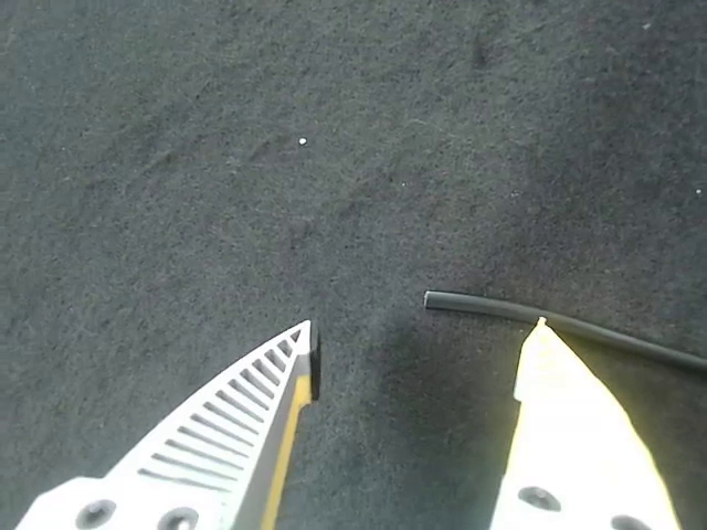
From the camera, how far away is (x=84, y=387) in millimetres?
213

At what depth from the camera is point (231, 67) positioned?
0.230 m

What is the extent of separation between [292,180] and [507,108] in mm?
88

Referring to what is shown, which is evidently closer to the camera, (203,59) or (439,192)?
(439,192)

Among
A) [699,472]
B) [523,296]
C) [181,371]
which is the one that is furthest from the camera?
[181,371]

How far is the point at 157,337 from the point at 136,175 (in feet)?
0.256

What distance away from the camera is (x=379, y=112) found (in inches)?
7.87

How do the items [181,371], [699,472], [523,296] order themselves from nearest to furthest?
[699,472]
[523,296]
[181,371]

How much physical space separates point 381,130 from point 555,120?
0.209 feet

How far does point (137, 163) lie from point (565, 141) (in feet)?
0.604

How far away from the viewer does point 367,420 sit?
0.173 meters

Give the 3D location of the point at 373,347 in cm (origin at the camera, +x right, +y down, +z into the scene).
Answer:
(0.7, 3.0, 17.8)

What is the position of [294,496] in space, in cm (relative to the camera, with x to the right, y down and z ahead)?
(-2.1, 8.1, 17.5)

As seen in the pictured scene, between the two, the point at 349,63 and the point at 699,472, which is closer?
the point at 699,472

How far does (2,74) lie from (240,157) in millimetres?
176

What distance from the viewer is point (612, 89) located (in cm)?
17.4

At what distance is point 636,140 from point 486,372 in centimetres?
9.2

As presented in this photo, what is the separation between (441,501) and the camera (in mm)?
160

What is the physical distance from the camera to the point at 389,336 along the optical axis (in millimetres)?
177

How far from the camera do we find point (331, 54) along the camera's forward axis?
0.214 metres

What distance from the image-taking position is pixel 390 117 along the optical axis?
0.198 m

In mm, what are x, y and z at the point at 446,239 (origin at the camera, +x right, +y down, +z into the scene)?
(34, -9, 179)

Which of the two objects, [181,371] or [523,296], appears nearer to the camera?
[523,296]
